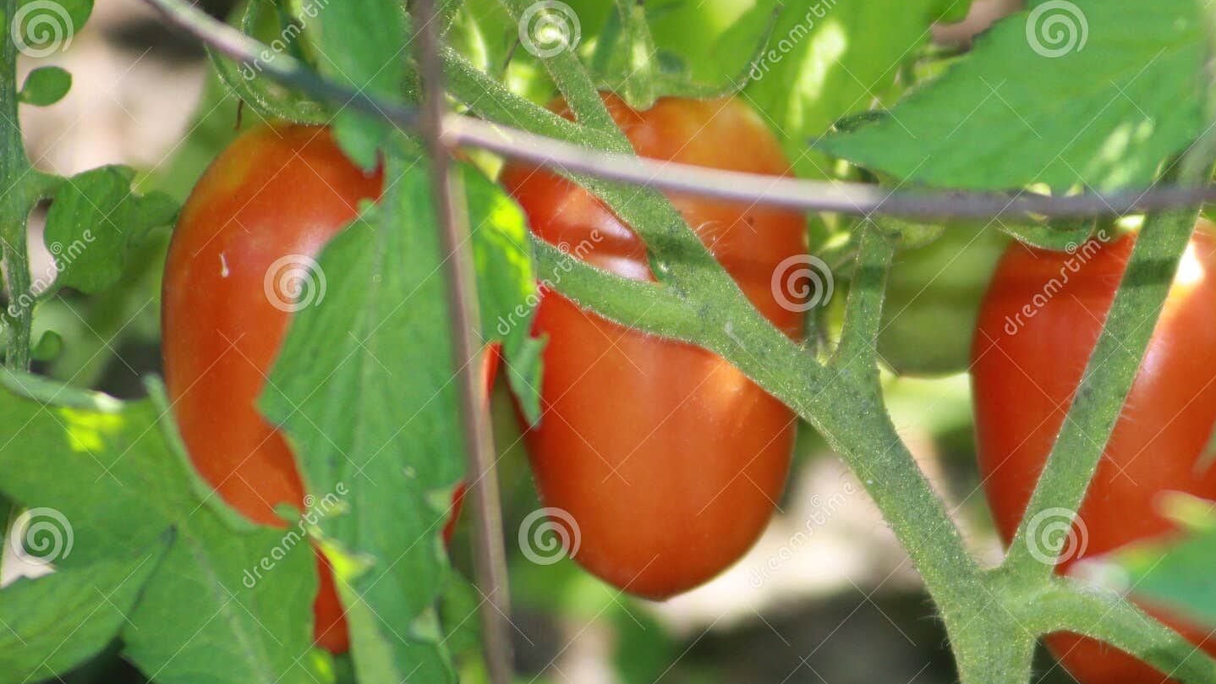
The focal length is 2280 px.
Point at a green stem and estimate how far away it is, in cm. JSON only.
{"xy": [1109, 373], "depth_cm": 30.9}
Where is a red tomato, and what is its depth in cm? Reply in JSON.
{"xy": [252, 315], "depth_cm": 31.6}
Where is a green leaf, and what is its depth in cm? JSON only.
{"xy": [403, 479], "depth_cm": 25.0}
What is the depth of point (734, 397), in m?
0.333
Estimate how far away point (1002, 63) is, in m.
0.258
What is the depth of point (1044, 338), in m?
0.341
